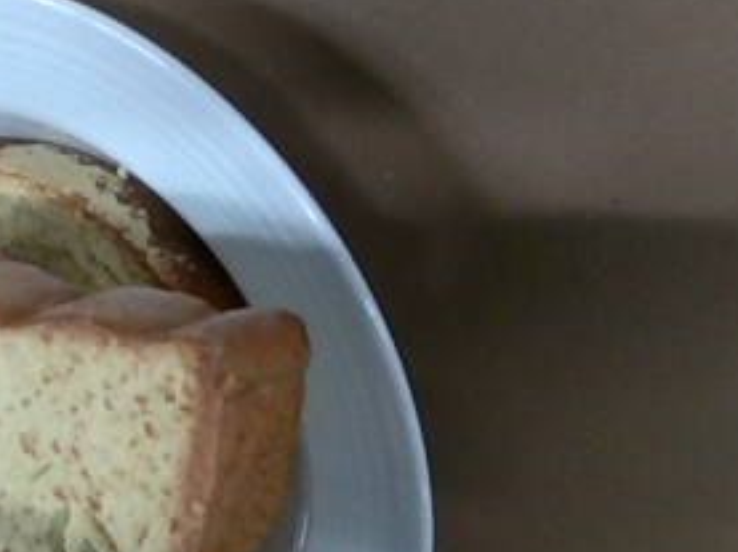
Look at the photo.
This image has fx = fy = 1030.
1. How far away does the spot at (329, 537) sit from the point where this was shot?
227 mm
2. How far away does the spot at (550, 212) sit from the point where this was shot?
212 mm
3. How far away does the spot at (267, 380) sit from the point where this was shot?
141 mm
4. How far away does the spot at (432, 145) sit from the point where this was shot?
217 mm
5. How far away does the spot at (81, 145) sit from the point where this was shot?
228 mm
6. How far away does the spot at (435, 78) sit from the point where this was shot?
212 mm
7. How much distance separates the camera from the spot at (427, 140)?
217 mm
